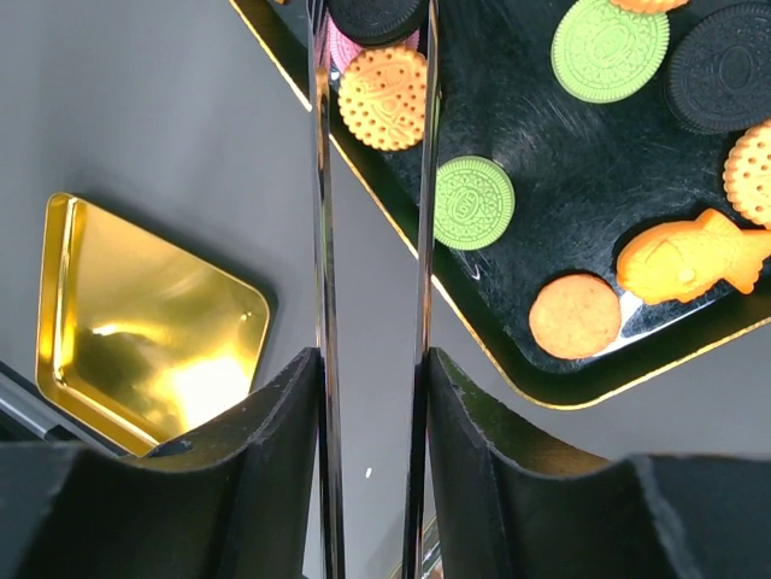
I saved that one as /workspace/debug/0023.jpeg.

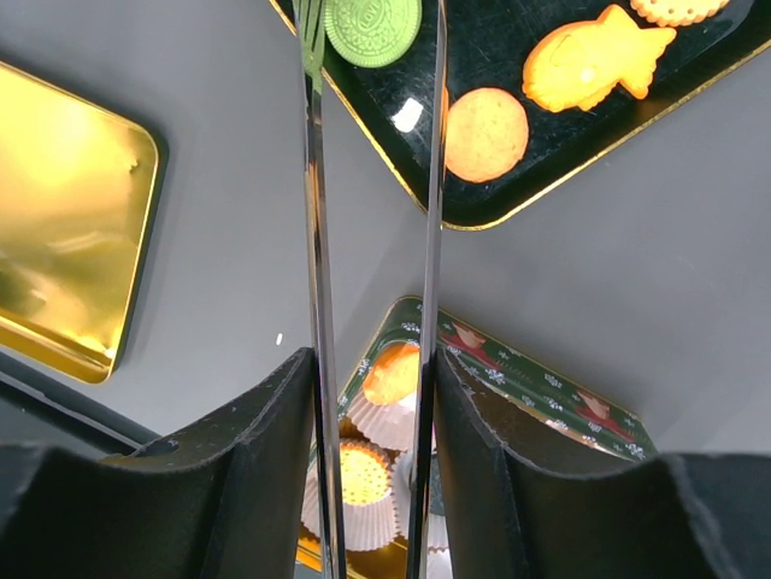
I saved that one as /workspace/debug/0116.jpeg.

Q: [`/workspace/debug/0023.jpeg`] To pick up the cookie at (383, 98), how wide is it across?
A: Roughly 4.1 centimeters
